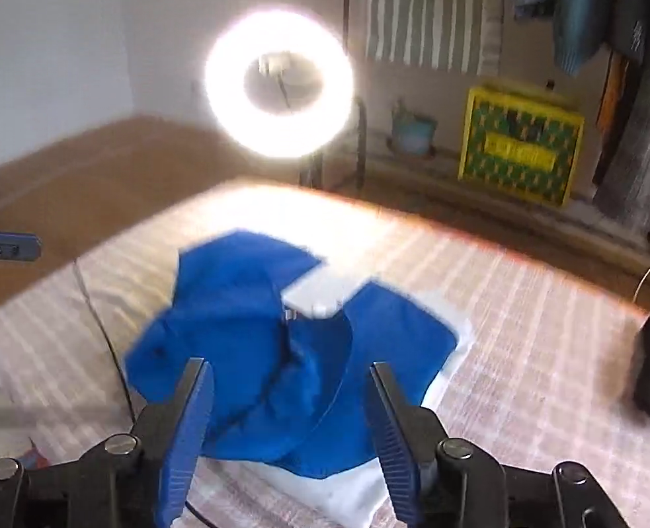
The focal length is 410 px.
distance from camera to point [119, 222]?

1376 mm

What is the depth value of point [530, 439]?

357 mm

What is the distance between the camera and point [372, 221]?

720 mm

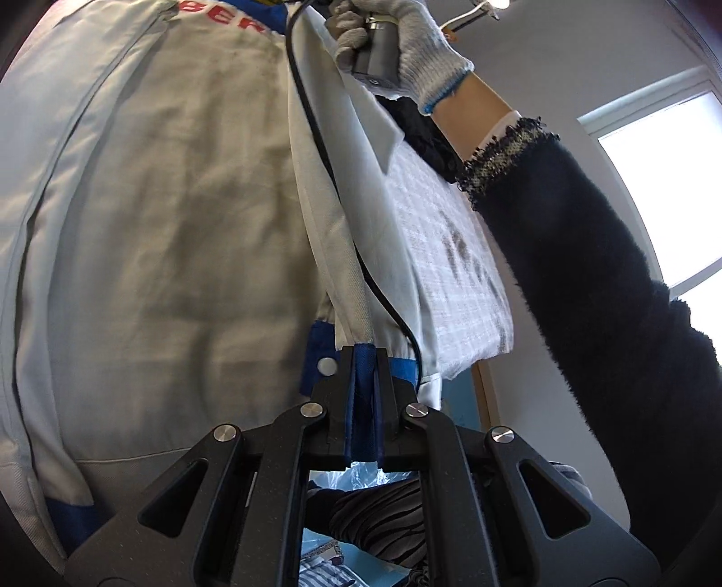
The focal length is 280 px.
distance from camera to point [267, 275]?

157 mm

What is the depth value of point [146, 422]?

83 mm

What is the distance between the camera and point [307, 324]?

167 mm

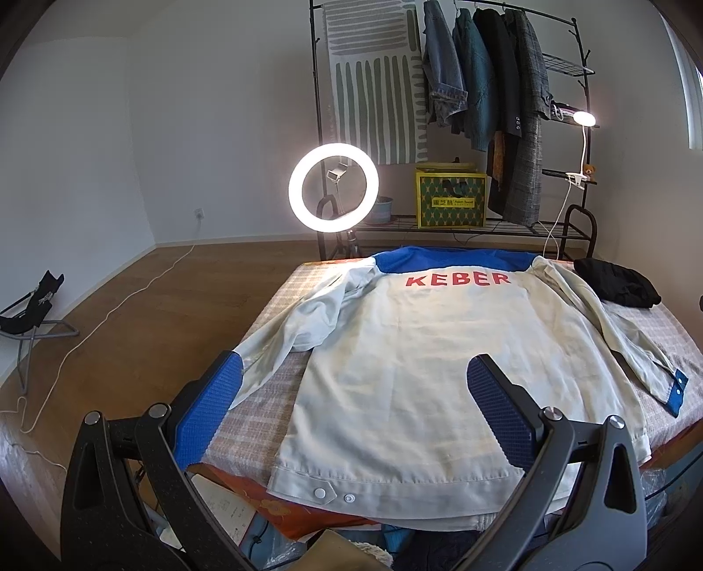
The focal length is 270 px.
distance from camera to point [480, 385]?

101 mm

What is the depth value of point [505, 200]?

1080 mm

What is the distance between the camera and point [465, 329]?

453 mm

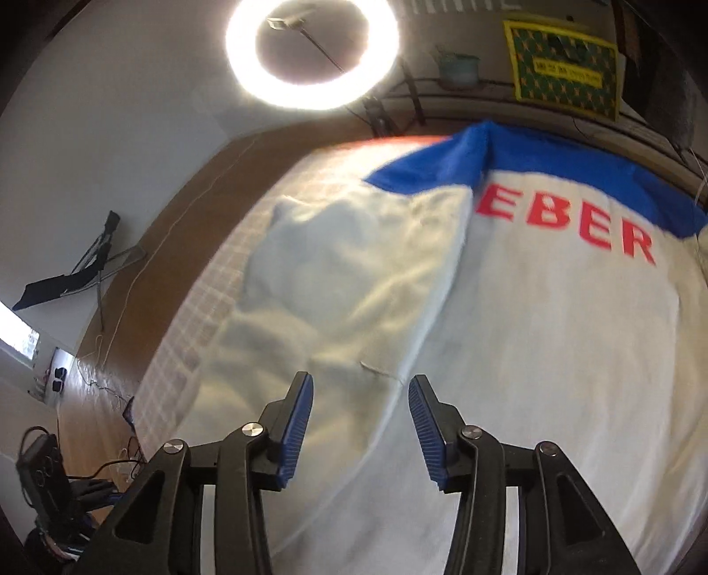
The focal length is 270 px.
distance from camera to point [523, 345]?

173 mm

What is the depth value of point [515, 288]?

194 mm

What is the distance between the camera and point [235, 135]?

1978 mm

